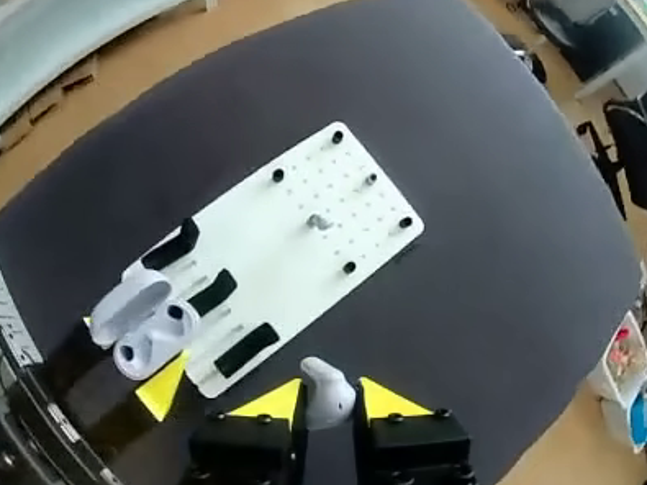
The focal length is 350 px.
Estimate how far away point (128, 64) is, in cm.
104.1
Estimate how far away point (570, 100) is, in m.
1.464
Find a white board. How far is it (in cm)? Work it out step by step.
Position in the image: (287, 262)
Opposite edges: (223, 195), (319, 315)
Size in pixels = √((319 − 223)² + (315 − 195)²) = 154 px
Real size ≈ 15.8 cm
Depth = focal length × real size / size in pixels = 350 × 15.8 / 154 = 35.9 cm
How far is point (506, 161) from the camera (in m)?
0.424
